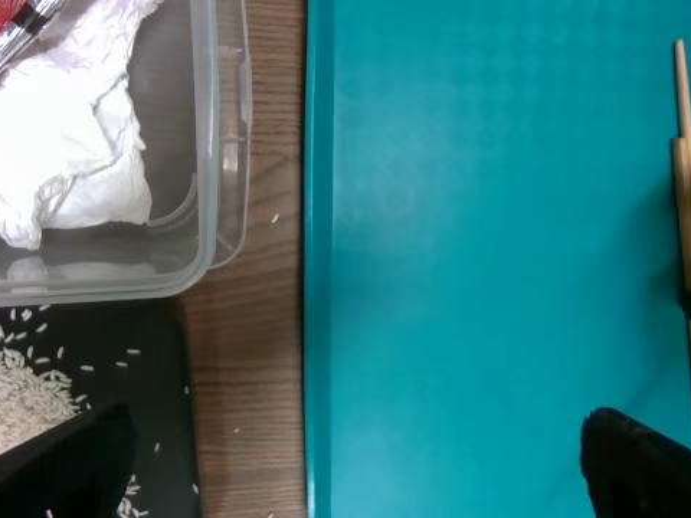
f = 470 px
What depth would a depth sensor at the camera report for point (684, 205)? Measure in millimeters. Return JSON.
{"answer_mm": 295}
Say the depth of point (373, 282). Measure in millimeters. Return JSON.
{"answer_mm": 282}
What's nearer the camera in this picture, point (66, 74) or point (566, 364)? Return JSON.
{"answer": "point (66, 74)"}
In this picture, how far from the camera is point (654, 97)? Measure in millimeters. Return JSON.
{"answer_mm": 285}
